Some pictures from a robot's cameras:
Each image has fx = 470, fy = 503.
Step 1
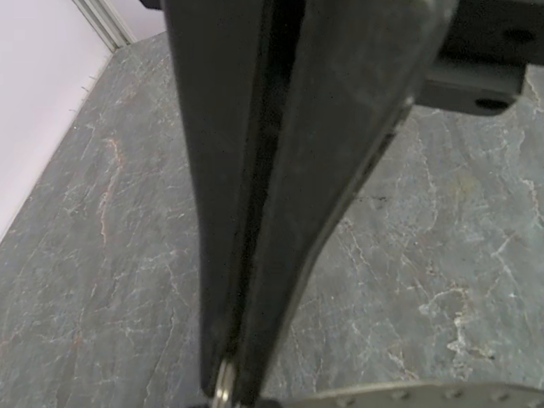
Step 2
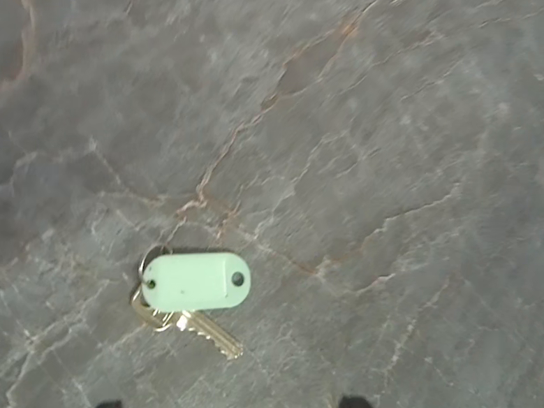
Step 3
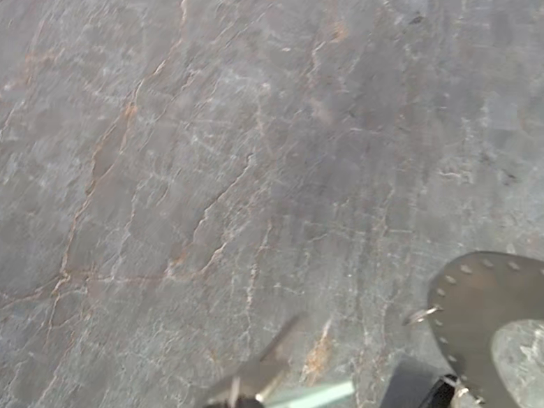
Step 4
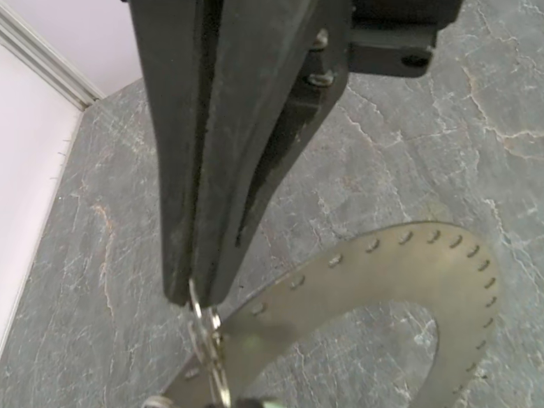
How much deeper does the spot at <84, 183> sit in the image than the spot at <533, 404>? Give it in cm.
37.4 cm

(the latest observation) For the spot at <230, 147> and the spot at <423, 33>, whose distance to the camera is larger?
The spot at <423, 33>

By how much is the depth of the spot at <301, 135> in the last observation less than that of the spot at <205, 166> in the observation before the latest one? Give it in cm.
20.1 cm

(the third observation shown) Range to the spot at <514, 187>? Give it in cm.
34.2 cm

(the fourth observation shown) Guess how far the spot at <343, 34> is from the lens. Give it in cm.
11.8 cm

